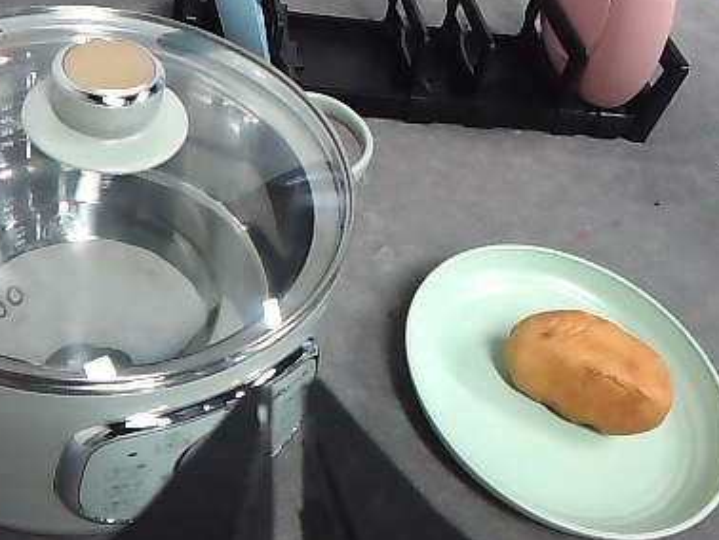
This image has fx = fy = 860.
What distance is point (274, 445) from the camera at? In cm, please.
41.9 centimeters.
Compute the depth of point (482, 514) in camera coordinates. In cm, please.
49.2 centimeters.
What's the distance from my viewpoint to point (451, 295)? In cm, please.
57.8 centimeters.
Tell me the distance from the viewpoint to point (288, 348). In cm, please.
36.6 centimeters.
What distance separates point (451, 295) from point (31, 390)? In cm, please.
32.3 centimeters.
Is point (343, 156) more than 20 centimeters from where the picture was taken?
Yes.
